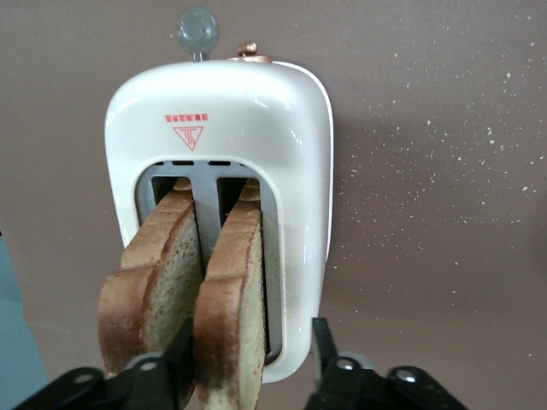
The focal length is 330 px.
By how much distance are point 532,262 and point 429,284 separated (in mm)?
101

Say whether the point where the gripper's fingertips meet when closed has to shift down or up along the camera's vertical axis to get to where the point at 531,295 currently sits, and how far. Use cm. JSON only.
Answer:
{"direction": "down", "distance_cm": 3.0}

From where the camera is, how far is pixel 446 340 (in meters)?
0.386

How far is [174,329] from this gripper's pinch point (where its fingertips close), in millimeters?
46

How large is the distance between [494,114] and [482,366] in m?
0.295

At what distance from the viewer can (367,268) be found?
14.61 inches

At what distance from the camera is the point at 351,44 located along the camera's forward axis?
29.2 cm

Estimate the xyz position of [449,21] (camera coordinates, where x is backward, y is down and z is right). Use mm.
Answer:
(-273, -156, 144)

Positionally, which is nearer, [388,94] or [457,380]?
[388,94]

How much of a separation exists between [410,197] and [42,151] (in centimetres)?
42.5

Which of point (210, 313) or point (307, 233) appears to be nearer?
point (210, 313)

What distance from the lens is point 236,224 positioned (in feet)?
0.588

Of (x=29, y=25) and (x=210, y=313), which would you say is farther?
(x=29, y=25)

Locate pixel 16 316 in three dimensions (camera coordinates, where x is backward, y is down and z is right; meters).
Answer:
(-0.517, 0.170, -0.409)

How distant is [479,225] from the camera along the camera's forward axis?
1.084 ft

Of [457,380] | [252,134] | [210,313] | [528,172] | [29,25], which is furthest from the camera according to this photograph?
[457,380]

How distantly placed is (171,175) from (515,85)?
29.3 centimetres

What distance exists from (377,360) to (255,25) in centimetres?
40.6

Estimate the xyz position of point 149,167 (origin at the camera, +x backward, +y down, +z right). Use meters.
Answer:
(-0.195, -0.024, -0.075)

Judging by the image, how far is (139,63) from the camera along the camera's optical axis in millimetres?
333

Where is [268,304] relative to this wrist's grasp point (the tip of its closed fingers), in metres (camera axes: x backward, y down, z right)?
(-0.053, 0.001, 0.005)

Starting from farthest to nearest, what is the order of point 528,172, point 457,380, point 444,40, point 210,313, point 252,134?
point 457,380 > point 528,172 > point 444,40 > point 252,134 > point 210,313

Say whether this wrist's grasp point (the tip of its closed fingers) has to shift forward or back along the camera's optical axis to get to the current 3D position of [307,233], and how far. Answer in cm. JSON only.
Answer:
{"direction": "forward", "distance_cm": 2.8}

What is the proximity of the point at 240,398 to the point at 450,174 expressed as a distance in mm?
278

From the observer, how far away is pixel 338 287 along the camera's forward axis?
38.7cm

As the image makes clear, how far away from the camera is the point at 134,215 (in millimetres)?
207

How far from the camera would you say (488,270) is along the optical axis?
34.6 cm
